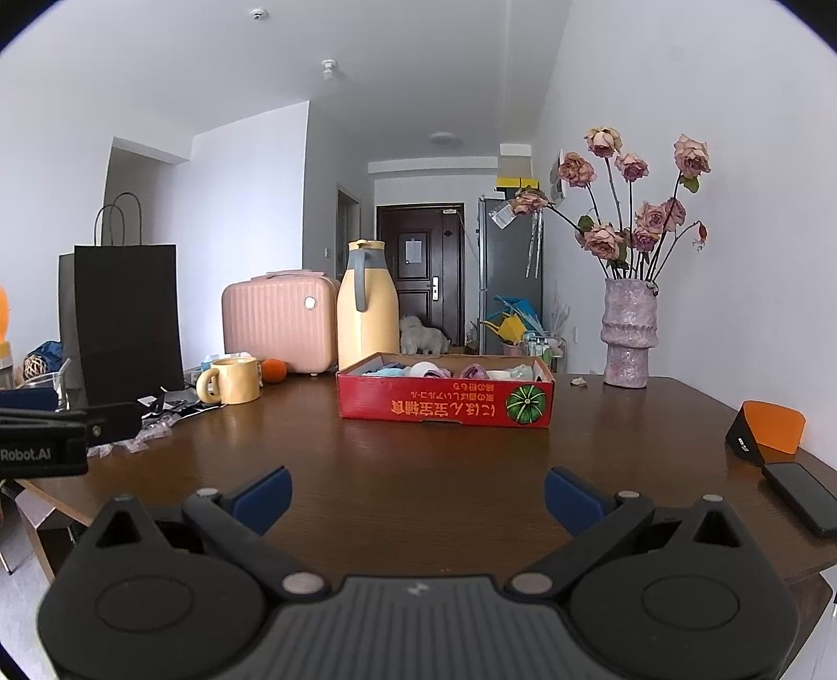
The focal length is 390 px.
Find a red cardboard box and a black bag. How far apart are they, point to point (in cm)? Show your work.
Red cardboard box: at (411, 400), depth ≈ 57.5 cm
Black bag: at (117, 293), depth ≈ 54.9 cm
Offset across the image ≈ 58.1 cm
Depth offset = 57.5 − 54.9 = 2.6 cm
Distance = √(offset across the image² + depth offset²) = √(58.1² + 2.6²) = 58.2 cm
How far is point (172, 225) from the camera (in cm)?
309.6
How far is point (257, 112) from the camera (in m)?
2.736
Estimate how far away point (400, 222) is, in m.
4.971
